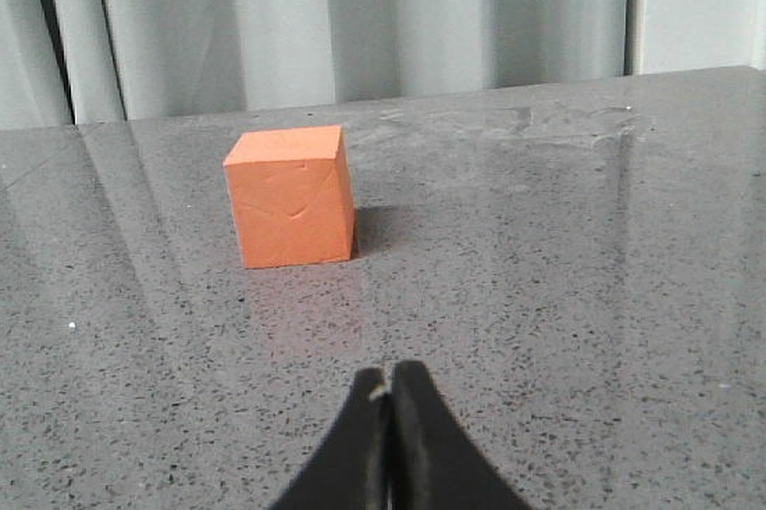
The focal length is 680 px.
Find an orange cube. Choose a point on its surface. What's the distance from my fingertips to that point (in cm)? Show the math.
Where the fingertips would meet: at (405, 417), depth ≈ 11.7 cm
Orange cube: at (285, 175), depth ≈ 35.9 cm
Forward = object depth - fingertip depth = 35.9 - 11.7 = 24.2 cm
Right of the fingertips ≈ -5.7 cm
Down from the fingertips ≈ -6.0 cm
Distance = √(forward² + right² + down²) = √(24.2² + (-5.7)² + (-6.0)²) = 25.6 cm
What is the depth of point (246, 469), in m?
0.238
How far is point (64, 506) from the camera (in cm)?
23.0
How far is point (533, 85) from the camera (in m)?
0.713
